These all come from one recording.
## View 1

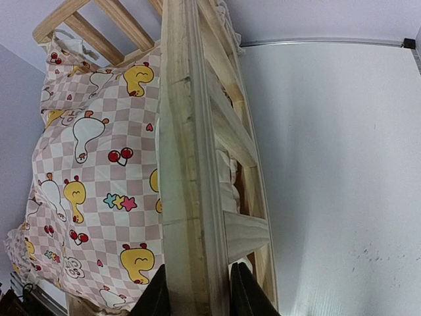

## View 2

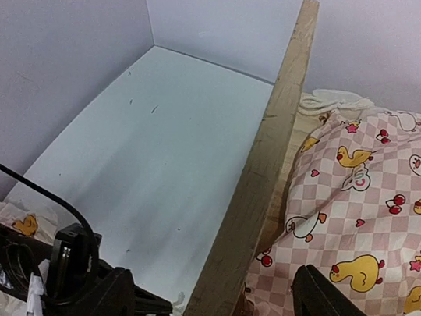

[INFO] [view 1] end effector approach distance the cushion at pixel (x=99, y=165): 130 mm
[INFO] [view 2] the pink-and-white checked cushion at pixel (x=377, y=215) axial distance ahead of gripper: 101 mm
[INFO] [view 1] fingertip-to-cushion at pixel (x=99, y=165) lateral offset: Left 107 mm
